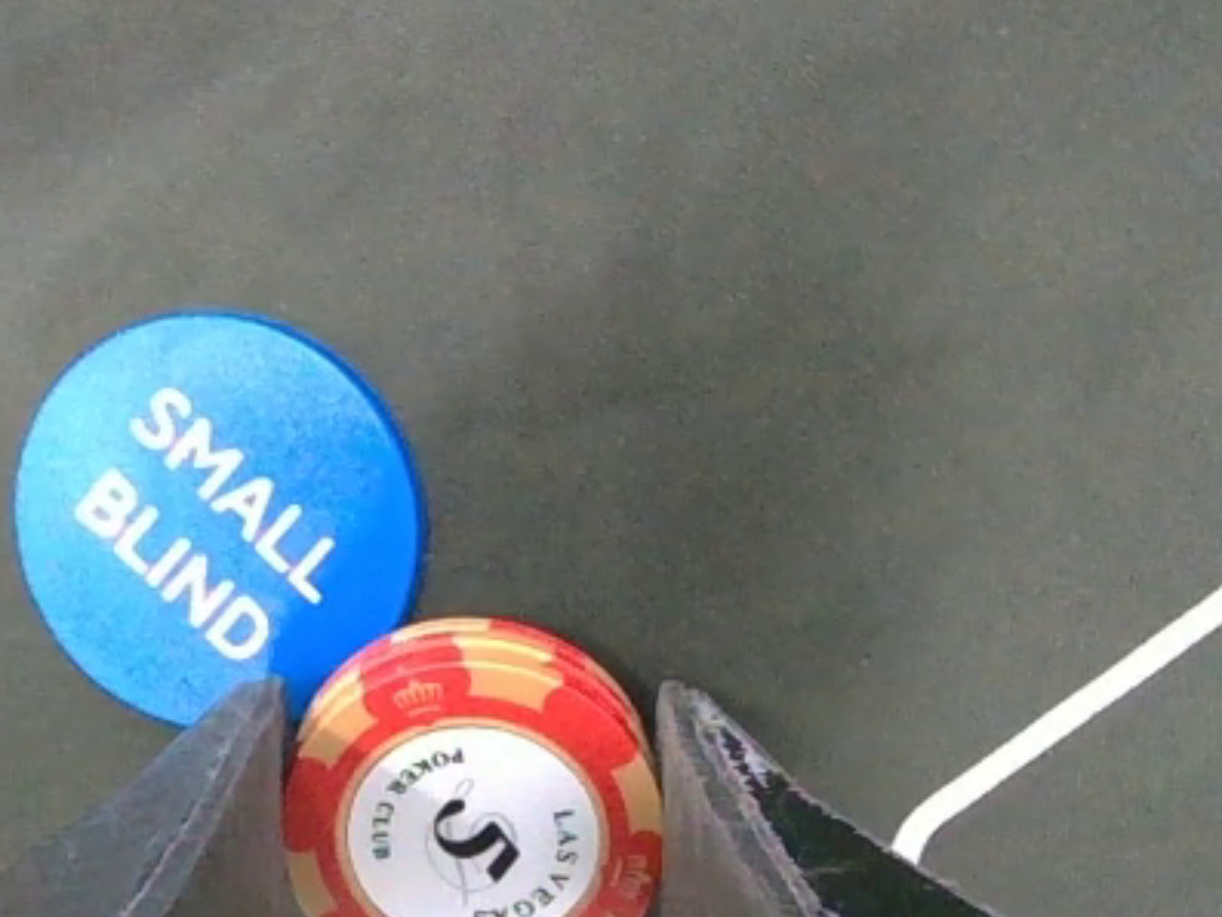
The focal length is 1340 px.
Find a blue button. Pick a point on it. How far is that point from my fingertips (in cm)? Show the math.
Where the fingertips would meet: at (472, 791), depth ≈ 14.8 cm
Blue button: at (217, 496), depth ≈ 15.3 cm
Forward = object depth - fingertip depth = 15.3 - 14.8 = 0.5 cm
Right of the fingertips ≈ -2.9 cm
Down from the fingertips ≈ -3.3 cm
Straight-line distance = sqrt(forward^2 + right^2 + down^2) = sqrt(0.5^2 + (-2.9)^2 + (-3.3)^2) = 4.4 cm
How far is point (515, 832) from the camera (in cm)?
13.8
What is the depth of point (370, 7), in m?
0.14
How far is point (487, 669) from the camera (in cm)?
13.7
